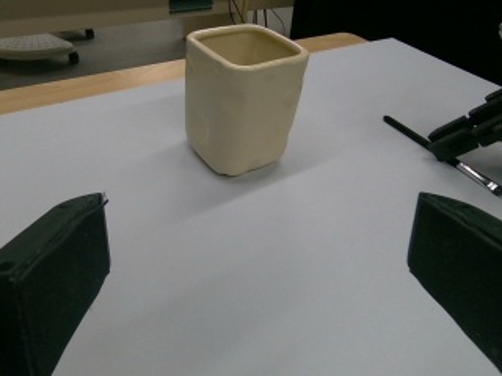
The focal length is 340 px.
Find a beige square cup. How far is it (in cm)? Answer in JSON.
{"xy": [242, 126], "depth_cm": 27.2}
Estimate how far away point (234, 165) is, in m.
0.299
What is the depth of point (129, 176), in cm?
30.5
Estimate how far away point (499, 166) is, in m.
0.364
